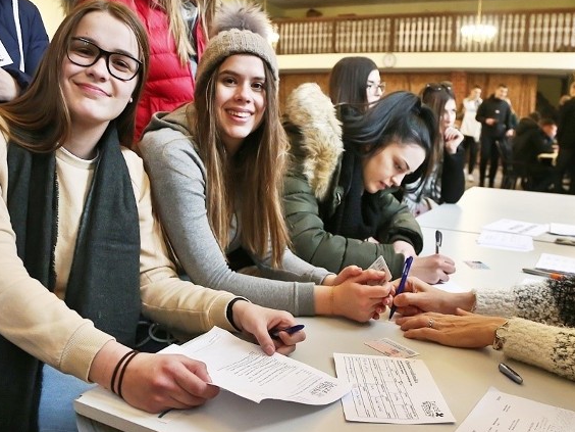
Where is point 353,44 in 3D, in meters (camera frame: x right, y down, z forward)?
(1.28, -3.35, 11.79)

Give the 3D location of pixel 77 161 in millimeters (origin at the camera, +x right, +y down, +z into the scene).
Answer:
(-469, -121, 1338)

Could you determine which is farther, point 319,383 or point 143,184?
point 143,184

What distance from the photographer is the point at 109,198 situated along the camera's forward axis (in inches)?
52.2

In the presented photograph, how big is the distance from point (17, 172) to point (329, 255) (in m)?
1.03

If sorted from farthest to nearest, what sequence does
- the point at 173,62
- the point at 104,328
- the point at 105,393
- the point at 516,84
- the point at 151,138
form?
the point at 516,84 > the point at 173,62 > the point at 151,138 > the point at 104,328 > the point at 105,393

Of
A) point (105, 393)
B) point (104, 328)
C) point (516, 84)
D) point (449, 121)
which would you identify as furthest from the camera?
point (516, 84)

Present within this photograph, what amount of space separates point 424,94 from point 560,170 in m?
4.16

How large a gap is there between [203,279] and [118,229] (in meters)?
0.27

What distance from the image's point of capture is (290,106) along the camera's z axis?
215cm

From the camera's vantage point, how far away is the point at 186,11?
215 centimetres

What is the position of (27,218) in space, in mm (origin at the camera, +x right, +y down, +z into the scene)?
(-531, 4, 1215)

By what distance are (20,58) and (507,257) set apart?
5.67 ft

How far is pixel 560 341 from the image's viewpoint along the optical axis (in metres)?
1.15

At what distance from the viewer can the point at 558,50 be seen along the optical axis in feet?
33.5

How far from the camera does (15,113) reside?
1289mm

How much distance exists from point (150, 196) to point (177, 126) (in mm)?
227

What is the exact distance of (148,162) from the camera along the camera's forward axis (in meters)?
1.55

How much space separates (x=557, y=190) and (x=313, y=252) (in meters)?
6.25

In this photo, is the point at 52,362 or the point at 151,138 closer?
the point at 52,362

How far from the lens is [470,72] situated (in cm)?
1125

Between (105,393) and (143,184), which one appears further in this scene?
(143,184)

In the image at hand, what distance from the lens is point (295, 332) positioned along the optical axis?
4.04 feet
